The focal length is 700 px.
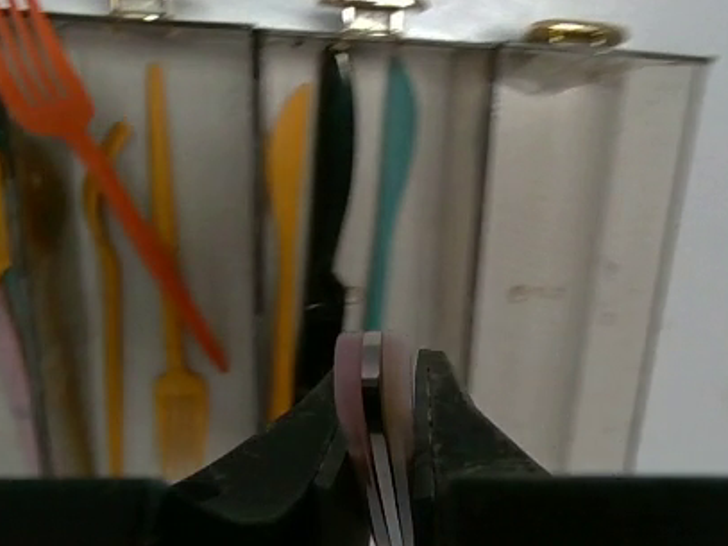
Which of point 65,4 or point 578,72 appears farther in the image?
point 578,72

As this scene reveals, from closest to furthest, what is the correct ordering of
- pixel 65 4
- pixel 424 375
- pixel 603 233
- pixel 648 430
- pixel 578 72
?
pixel 424 375 < pixel 65 4 < pixel 578 72 < pixel 603 233 < pixel 648 430

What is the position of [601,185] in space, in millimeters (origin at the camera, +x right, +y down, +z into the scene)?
(111, -41, 318)

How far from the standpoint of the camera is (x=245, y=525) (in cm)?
4.4

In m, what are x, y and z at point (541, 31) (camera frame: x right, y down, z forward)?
(0.066, -0.089, 0.256)

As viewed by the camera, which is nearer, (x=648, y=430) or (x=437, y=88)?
(x=437, y=88)

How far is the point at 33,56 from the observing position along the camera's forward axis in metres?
0.216

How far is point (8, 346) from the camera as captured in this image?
30.3 cm

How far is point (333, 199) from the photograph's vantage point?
30.5cm

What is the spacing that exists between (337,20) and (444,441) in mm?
231

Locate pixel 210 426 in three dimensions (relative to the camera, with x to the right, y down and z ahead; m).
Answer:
(-0.071, 0.072, 0.334)

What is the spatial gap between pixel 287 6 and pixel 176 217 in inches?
3.85

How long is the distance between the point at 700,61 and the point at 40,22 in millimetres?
263

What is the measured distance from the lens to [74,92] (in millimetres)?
221

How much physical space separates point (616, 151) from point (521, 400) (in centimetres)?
13.0

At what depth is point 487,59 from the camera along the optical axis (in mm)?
294

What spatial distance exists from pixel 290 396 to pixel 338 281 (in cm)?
5.8

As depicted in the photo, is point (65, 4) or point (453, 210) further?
point (453, 210)

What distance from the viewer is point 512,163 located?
311mm

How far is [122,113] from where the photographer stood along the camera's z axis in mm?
289

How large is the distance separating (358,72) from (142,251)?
0.368ft

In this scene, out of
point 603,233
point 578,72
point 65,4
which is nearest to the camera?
point 65,4

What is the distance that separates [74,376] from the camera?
31.5 cm
